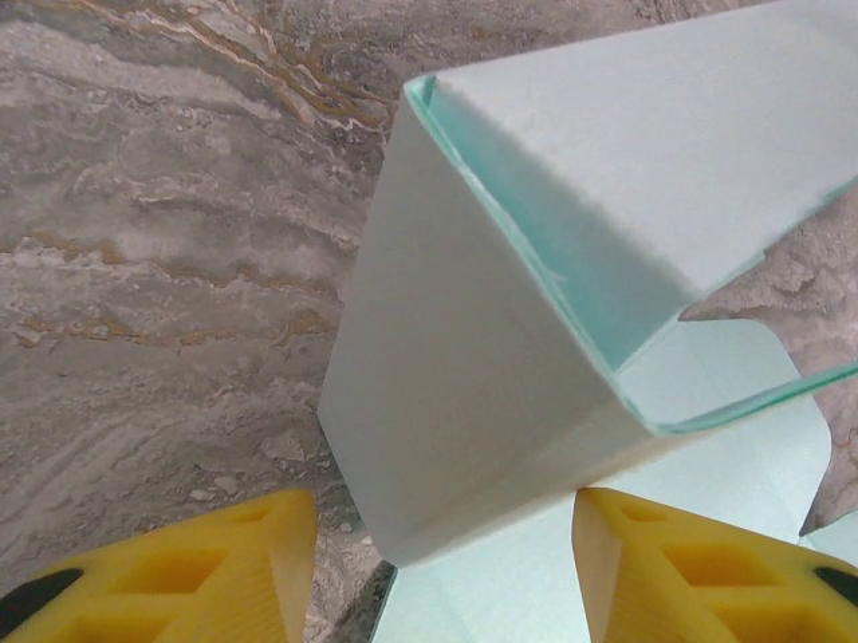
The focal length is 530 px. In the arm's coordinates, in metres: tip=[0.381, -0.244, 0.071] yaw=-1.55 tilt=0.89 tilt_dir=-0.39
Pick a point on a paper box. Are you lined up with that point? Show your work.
Paper box: pixel (469, 402)
Going straight down, the gripper lands at: (427, 519)
Offset right in the picture ~ -0.009 m (measured in the arm's xy plane; from this camera angle, the point appears right of the landing spot)
Offset up in the picture ~ 0.015 m
Picture right, in the arm's axes = (cos(yaw), sin(yaw)) = (cos(-1.55), sin(-1.55)) = (0.021, -1.000)
Picture up, in the arm's axes = (-sin(yaw), cos(yaw)) = (1.000, 0.021)
Move = offset right * picture right + offset up * picture up = -0.009 * (0.021, -1.000) + 0.015 * (1.000, 0.021) = (0.015, 0.009) m
Goal = tip + move = (0.381, -0.244) + (0.015, 0.009) = (0.396, -0.235) m
Distance to move = sqrt(0.015**2 + 0.009**2) = 0.017 m
Lined up (within 0.02 m)? 0.017 < 0.02, so yes
